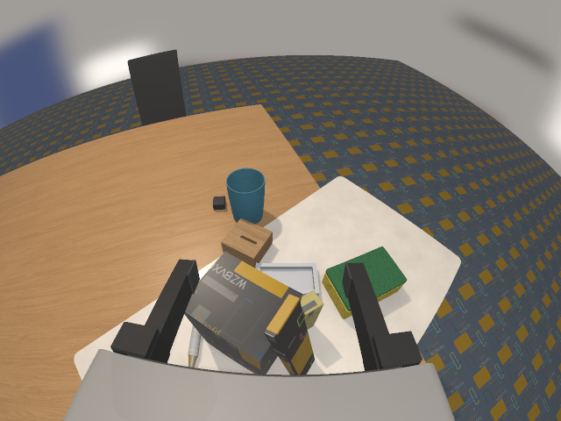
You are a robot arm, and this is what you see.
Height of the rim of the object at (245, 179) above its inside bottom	3 in
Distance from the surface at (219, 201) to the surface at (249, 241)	5 in
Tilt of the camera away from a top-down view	43 degrees
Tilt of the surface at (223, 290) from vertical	90 degrees
